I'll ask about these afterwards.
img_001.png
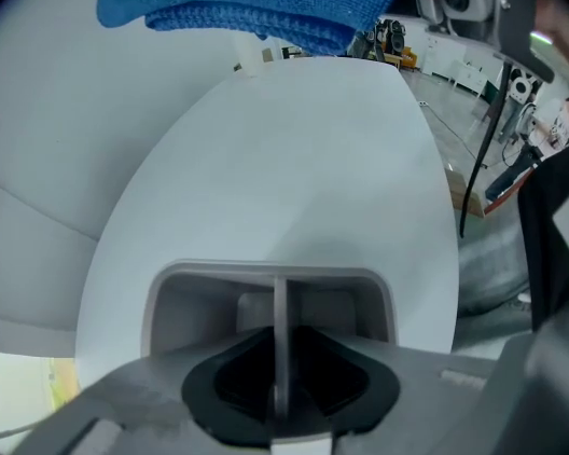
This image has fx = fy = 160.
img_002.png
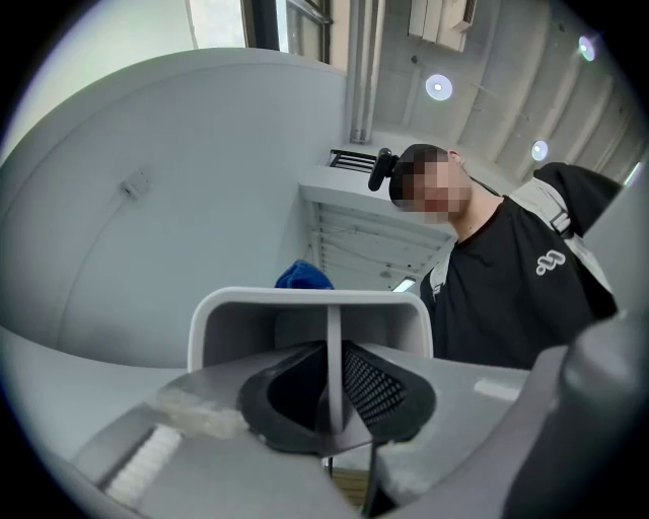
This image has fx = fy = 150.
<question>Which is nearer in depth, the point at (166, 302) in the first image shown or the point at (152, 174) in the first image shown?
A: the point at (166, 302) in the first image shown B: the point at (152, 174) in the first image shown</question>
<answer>A</answer>
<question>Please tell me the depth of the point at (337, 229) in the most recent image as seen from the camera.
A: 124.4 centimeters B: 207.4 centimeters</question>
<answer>B</answer>
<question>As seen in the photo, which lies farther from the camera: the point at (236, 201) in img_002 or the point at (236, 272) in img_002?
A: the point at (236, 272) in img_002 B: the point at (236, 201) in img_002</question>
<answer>A</answer>
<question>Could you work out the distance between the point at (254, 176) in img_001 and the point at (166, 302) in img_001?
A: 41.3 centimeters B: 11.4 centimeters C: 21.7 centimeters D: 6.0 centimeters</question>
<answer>C</answer>
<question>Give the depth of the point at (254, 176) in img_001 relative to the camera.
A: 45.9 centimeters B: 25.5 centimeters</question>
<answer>B</answer>
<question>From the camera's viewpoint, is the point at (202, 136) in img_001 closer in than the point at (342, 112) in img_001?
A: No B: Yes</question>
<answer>A</answer>
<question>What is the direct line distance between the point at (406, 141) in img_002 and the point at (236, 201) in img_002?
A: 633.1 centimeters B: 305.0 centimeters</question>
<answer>B</answer>
